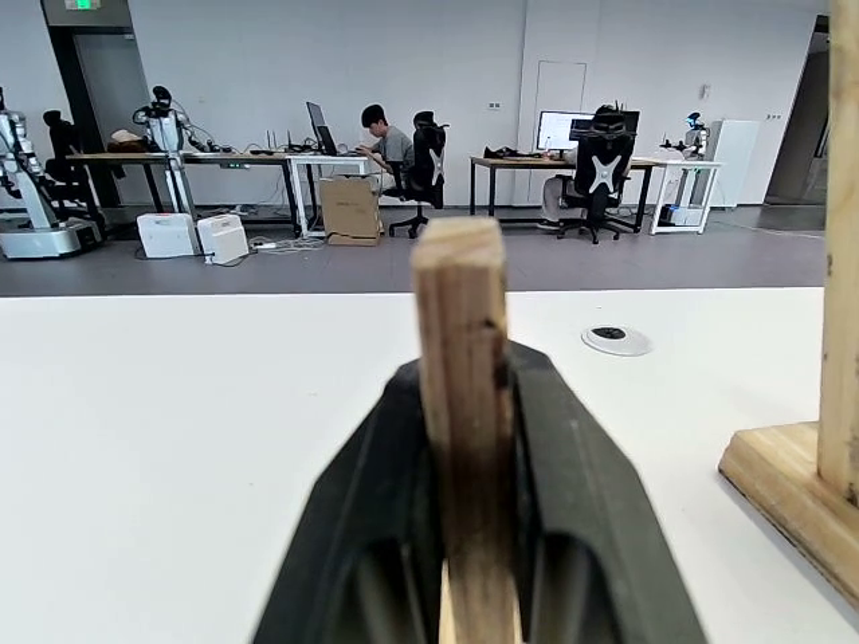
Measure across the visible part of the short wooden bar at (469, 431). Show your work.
Actual span ≈ 1.4 cm
Opposite edges: (426, 434), (514, 429)
Span in the image = √((514 − 426)² + (434 − 429)²) = 88 px
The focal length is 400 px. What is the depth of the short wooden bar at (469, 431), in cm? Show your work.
Depth = focal length × actual span ÷ span in the image = 400 × 1.4 ÷ 88 = 6.4 cm
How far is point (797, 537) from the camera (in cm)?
16.9
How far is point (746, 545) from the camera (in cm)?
16.9
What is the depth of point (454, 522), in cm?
7.0
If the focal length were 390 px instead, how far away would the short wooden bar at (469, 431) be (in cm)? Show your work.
Depth = focal length × actual span ÷ span in the image = 390 × 1.4 ÷ 88 = 6.2 cm
